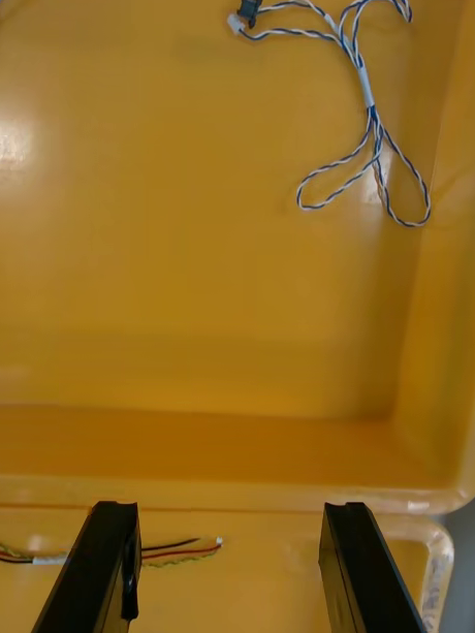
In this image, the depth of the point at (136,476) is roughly 19 cm.
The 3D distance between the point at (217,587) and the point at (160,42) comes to 34 cm.
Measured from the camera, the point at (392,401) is 26 cm away.
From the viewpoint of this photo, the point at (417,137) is 23 cm away.
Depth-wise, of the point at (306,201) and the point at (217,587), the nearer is the point at (306,201).
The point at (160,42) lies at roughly 21 cm from the camera.
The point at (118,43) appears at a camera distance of 21 cm.
